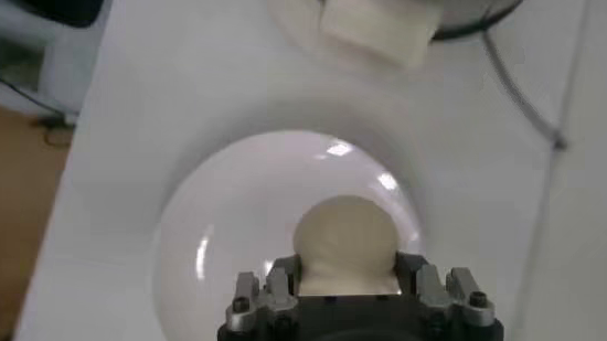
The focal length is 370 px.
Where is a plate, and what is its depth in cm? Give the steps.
Position in the image: (216, 241)
Opposite edges: (155, 303), (381, 165)
Size in the image = sqrt((381 - 155)**2 + (303 - 165)**2) = 265 px
Real size ~ 29.6 cm
Depth = focal length * real size / size in the image = 370 * 29.6 / 265 = 41.3 cm
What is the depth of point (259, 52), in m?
0.436
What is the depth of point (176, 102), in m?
0.416
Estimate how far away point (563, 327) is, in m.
0.448
